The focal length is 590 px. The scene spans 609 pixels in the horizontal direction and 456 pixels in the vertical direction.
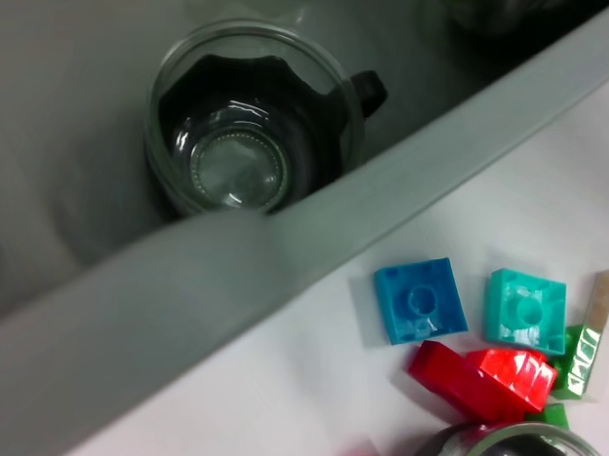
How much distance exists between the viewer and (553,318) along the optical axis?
25.9cm

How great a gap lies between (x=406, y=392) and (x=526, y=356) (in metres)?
0.052

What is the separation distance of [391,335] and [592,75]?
154mm

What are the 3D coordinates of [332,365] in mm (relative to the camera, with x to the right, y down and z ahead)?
(11, 55, 238)

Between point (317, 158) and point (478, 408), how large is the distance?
11.8 centimetres

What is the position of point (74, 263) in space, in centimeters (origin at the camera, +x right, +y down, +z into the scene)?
(-8.5, 1.3, 22.0)

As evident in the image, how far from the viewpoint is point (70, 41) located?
24.2 centimetres

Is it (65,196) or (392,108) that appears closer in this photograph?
(65,196)

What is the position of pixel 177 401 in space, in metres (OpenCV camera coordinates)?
(-0.047, 0.064, 0.220)

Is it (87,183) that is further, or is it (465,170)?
(87,183)

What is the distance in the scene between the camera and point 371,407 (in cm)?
23.8

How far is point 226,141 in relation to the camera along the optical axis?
0.237 metres

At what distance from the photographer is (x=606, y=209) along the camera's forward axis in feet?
0.961

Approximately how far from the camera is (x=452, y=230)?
0.268 meters

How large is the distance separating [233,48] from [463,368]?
0.152m

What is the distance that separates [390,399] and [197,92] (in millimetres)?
142

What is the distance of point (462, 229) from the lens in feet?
0.883

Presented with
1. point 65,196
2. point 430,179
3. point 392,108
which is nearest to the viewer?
point 430,179

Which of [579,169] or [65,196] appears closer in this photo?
[65,196]

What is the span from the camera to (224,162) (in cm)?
23.6

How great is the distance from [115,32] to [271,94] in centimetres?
7.5

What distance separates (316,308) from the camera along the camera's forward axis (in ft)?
0.796

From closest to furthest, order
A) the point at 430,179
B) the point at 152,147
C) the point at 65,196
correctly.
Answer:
the point at 430,179, the point at 152,147, the point at 65,196
